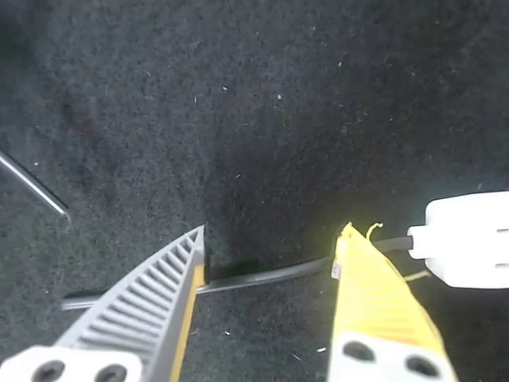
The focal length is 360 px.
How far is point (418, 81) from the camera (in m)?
0.131
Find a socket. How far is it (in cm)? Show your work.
Pixel: (470, 238)
Edges: (458, 196), (458, 287)
Span in the image = 287 - 196 = 91 px
True span: about 3.1 cm
Distance = focal length * true span / span in the image = 360 * 3.1 / 91 = 12.3 cm
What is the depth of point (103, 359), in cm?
6.4
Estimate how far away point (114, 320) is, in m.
0.077
